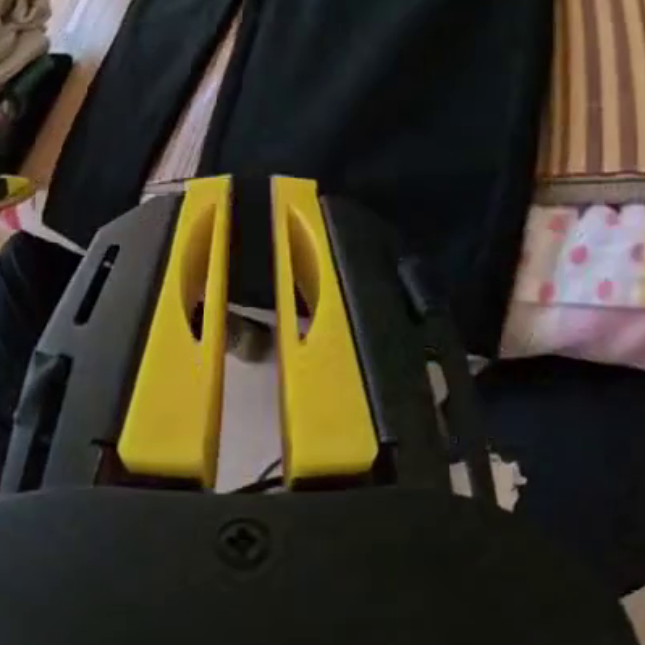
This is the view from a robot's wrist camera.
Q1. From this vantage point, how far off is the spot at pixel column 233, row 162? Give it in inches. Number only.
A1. 15.2

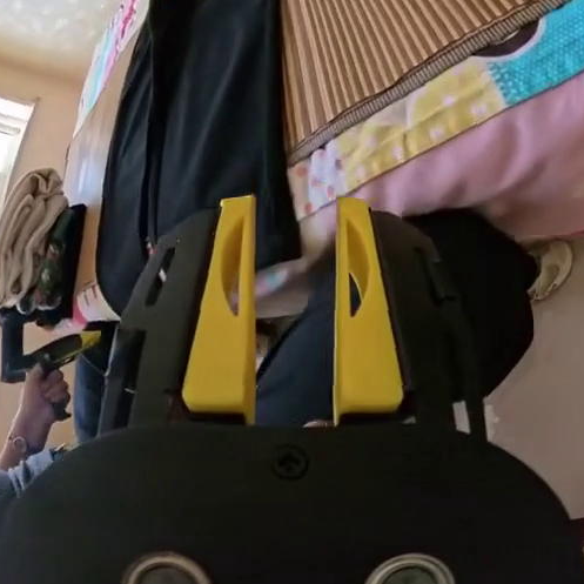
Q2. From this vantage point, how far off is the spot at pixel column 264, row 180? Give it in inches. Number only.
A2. 13.4

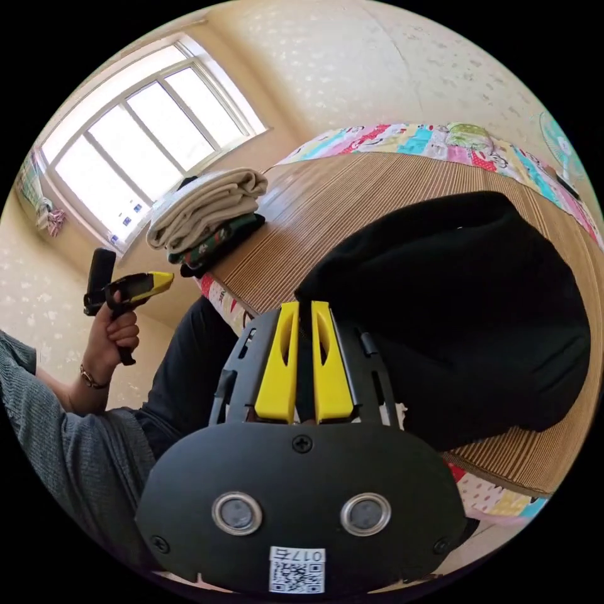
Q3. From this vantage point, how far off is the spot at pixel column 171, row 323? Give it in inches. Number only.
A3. 71.0

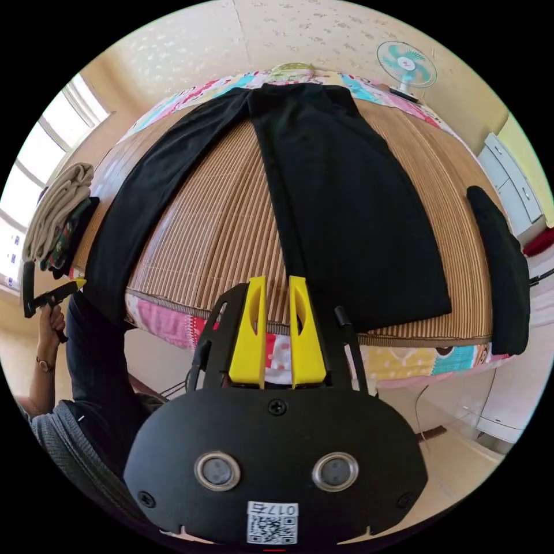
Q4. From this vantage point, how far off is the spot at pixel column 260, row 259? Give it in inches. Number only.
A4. 9.4

